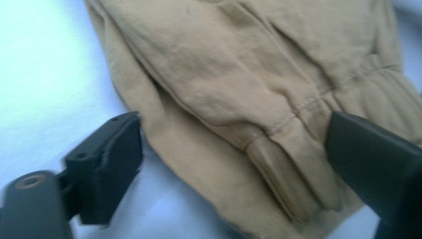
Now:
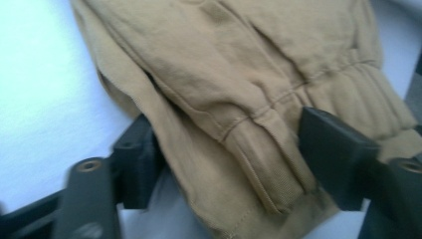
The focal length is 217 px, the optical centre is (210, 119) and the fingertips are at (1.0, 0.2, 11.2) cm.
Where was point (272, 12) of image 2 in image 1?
[297, 13]
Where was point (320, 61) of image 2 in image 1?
[349, 66]
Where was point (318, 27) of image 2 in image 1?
[345, 30]
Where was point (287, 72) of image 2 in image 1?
[313, 77]
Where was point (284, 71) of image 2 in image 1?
[310, 76]
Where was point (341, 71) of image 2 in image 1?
[366, 76]
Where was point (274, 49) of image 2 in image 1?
[299, 53]
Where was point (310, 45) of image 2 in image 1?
[337, 49]
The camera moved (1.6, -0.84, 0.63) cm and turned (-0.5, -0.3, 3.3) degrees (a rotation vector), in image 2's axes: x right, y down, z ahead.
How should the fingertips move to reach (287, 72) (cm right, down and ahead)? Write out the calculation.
Same point in image 1: (313, 77)
Lens distortion: small
Corrected for the turn = (313, 77) rotated by (0.5, 0.3, -3.3) degrees = (312, 69)
Disparity in x = 312 - 287 = 25 px
Pixels from centre = 312 - 210 = 102 px
Depth = (focal length * move right - pixels from centre * move ahead) / disparity = (217 * 1.6 - 102 * 0.63) / 25 = (347.2 - 64.26) / 25 = 282.94 / 25 = 11.3 cm
Right of the camera = (x - centre x) * depth / focal length = (287 - 210) * 11.3 / 217 = 4.0 cm
Down from the camera = (y - centre y) * depth / focal length = (72 - 119) * 11.3 / 217 = -2.4 cm
From the fingertips = (right, down, depth) - fingertips = (4.0, -2.4, 11.3) - (1.0, 0.2, 11.2) = (3.0, -2.6, 0.1) cm
Between the fingers? no
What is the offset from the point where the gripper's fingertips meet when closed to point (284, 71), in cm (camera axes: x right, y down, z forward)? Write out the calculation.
Same point in image 1: (310, 76)
Lens distortion: small
Corrected for the turn = (310, 76) rotated by (0.5, 0.3, -3.3) degrees = (309, 68)
Disparity in x = 309 - 284 = 25 px
Pixels from centre = 309 - 210 = 99 px
Depth = (focal length * move right - pixels from centre * move ahead) / disparity = (217 * 1.6 - 99 * 0.63) / 25 = (347.2 - 62.37) / 25 = 284.83 / 25 = 11.4 cm
Right of the camera = (x - centre x) * depth / focal length = (284 - 210) * 11.4 / 217 = 3.9 cm
Down from the camera = (y - centre y) * depth / focal length = (71 - 119) * 11.4 / 217 = -2.5 cm
From the fingertips = (right, down, depth) - fingertips = (3.9, -2.5, 11.4) - (1.0, 0.2, 11.2) = (2.9, -2.7, 0.2) cm
Between the fingers? no
